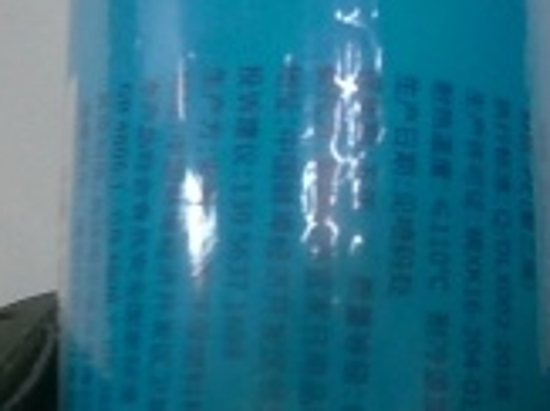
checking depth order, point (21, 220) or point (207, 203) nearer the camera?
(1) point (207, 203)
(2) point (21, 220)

1

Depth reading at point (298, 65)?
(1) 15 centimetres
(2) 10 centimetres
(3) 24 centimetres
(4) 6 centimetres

4

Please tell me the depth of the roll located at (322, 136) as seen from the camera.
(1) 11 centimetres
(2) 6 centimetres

2

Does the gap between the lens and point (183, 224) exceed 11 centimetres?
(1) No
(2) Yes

1

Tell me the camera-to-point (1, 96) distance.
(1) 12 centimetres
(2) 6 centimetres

1

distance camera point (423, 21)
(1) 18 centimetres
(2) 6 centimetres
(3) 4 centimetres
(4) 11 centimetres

2

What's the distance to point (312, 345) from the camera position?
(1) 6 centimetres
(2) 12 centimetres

1

